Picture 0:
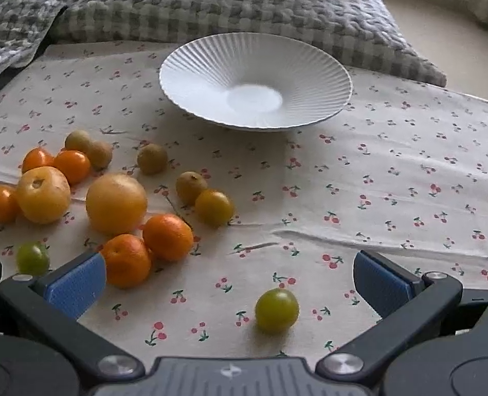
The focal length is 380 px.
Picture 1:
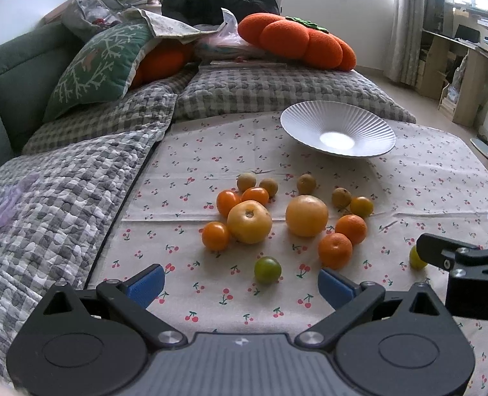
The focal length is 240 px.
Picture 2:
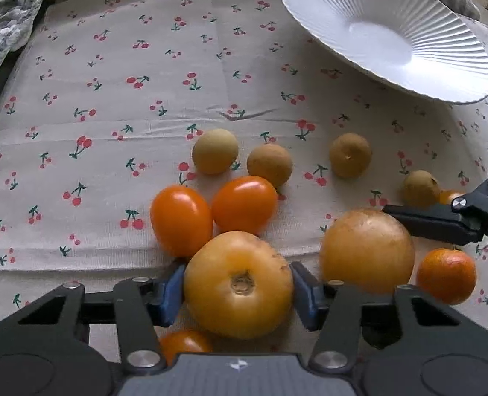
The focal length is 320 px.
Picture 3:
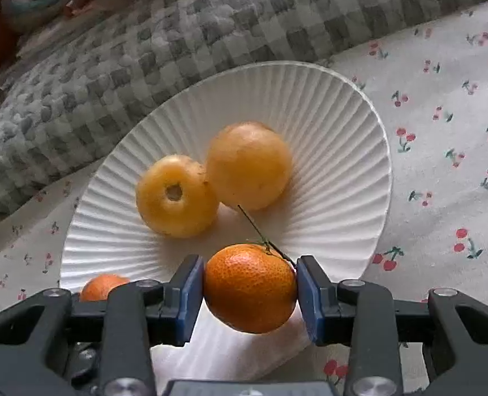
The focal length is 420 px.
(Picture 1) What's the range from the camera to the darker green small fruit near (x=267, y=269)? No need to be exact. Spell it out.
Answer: Twenty-three centimetres.
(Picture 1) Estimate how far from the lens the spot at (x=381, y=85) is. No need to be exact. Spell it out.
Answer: One hundred eighty-three centimetres.
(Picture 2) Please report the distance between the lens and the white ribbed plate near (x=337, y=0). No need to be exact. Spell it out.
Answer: Twenty-six centimetres.
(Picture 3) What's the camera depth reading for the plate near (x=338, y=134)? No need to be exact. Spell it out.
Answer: Twenty-two centimetres.
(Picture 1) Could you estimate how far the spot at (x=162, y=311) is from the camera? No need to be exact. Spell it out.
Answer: Twenty-two centimetres.
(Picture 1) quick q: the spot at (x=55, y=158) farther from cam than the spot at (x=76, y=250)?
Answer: Yes.
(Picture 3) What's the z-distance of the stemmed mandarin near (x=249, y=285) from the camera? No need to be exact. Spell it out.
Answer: Thirteen centimetres.
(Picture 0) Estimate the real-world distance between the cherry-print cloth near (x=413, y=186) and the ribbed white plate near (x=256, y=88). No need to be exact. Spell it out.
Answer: Twenty-two centimetres.
